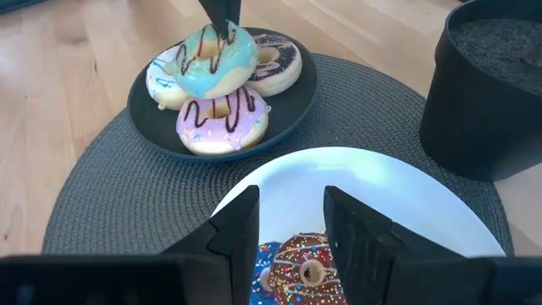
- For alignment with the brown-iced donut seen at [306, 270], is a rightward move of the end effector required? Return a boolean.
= true
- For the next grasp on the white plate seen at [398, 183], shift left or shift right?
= right
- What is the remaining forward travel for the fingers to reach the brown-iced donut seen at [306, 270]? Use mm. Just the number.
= 29
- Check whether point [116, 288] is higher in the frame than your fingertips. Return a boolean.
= false
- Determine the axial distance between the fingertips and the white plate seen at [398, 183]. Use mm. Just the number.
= 98
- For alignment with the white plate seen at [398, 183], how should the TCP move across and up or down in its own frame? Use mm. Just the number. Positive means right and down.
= [90, 44]
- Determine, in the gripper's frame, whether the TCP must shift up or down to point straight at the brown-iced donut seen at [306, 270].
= down
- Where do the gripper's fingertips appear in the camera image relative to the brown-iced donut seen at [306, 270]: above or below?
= above
